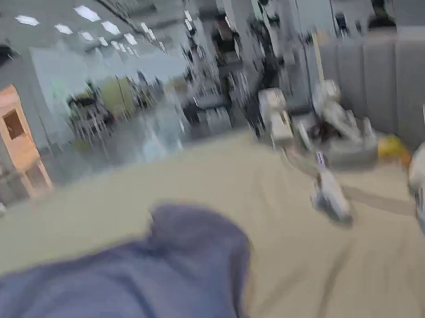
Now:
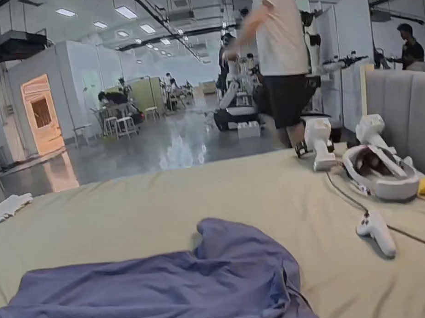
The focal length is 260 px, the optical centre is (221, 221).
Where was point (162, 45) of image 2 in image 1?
[128, 43]
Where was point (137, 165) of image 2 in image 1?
[112, 167]
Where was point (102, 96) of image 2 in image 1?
[71, 102]
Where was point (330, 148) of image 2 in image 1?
[286, 121]
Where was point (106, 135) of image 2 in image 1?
[79, 141]
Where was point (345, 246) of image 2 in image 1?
[299, 217]
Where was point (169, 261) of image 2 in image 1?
[125, 251]
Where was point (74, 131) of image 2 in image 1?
[47, 140]
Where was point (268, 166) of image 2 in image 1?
[227, 148]
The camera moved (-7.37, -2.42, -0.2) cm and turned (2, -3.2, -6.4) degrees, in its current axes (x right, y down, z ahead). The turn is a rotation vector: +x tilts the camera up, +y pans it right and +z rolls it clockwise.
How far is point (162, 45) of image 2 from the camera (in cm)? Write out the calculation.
Same point in image 1: (128, 43)
Lens distortion: too large to triangulate
Estimated depth ≈ 611.2 cm
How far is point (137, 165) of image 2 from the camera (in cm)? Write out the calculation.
Same point in image 1: (112, 167)
Lens distortion: too large to triangulate
Estimated depth ≈ 323.9 cm
